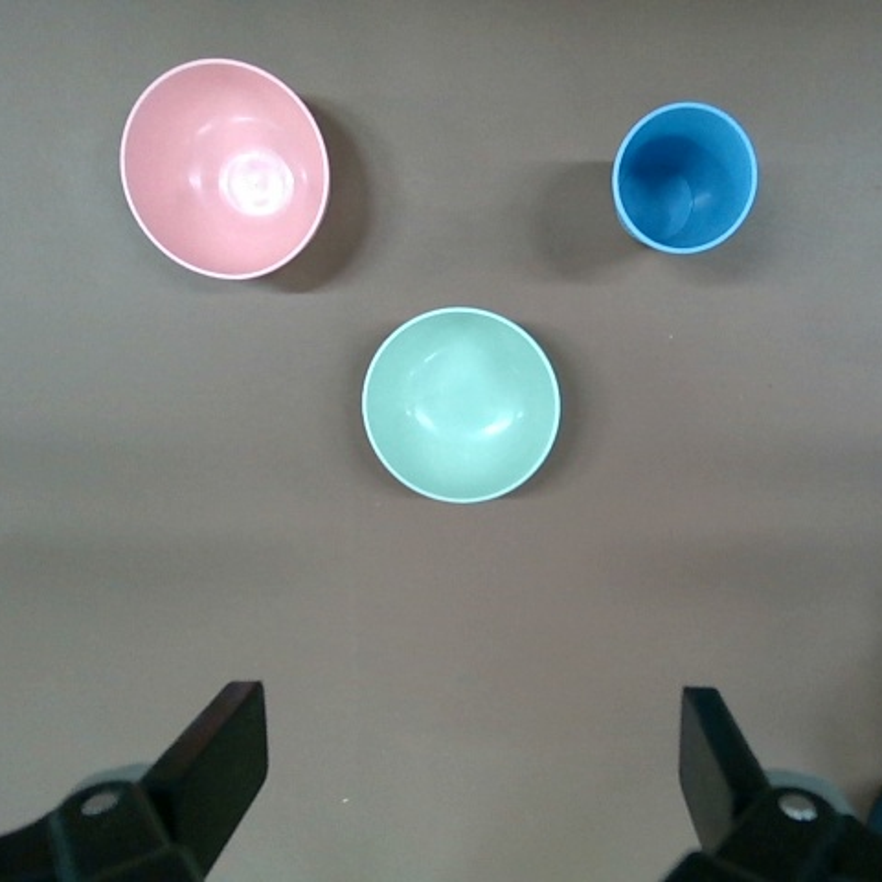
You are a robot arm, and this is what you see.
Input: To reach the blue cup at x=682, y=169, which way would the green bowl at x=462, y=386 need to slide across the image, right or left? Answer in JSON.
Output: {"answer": "right"}
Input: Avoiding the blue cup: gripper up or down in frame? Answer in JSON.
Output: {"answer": "down"}
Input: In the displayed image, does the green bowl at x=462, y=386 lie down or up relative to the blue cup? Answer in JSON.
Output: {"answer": "down"}
